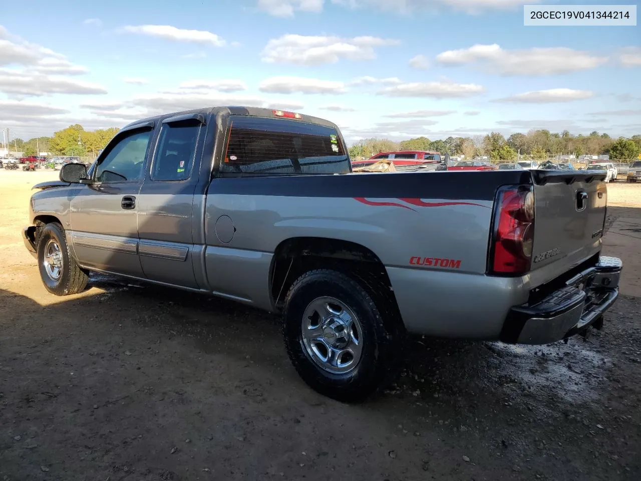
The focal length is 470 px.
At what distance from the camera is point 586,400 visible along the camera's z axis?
3.15 meters

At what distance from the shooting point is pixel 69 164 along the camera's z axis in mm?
4641

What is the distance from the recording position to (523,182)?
2.38 meters

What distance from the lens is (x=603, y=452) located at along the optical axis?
101 inches

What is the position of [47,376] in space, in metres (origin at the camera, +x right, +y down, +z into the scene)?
(-2.00, 0.99, 3.45)

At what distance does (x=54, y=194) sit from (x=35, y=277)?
166 centimetres

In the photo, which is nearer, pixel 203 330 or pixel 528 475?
pixel 528 475

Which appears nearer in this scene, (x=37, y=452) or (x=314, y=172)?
(x=37, y=452)

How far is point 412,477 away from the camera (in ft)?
7.87

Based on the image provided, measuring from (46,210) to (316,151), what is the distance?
3.22m

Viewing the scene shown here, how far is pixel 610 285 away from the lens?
3.37 metres

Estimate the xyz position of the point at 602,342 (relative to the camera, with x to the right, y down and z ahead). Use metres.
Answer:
(2.45, 0.89, 4.10)

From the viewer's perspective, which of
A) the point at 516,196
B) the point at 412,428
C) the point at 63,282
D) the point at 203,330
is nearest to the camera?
the point at 516,196

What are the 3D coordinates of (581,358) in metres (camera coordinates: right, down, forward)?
(2.10, 0.95, 3.79)

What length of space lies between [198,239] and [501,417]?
251 centimetres

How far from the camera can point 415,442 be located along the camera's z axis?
2688mm

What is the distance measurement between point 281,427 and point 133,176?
2.85 meters

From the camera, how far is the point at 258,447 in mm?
2639

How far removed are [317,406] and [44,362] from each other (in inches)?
87.5

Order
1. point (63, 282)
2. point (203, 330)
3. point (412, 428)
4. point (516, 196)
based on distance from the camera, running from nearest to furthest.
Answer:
point (516, 196)
point (412, 428)
point (203, 330)
point (63, 282)

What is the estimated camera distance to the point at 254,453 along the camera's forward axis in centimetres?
258

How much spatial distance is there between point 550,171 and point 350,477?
1940 millimetres

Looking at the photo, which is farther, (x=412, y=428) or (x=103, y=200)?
(x=103, y=200)
